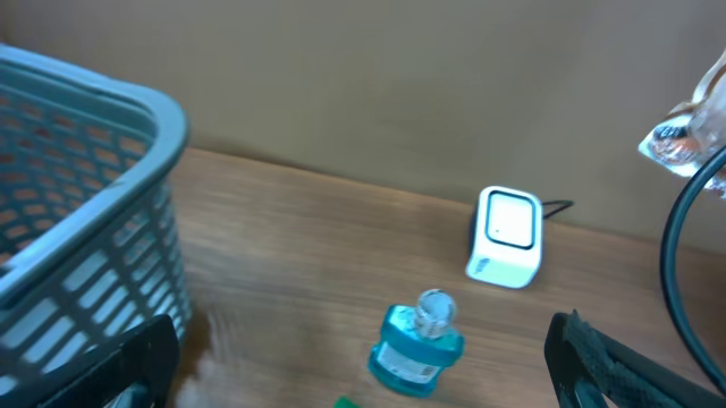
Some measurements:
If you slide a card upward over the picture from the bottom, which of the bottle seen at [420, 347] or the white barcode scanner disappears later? The white barcode scanner
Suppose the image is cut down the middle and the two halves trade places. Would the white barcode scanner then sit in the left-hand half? Yes
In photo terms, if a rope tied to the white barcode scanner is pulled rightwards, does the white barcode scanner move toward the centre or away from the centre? Away from the centre
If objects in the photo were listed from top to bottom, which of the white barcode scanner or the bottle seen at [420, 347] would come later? The bottle
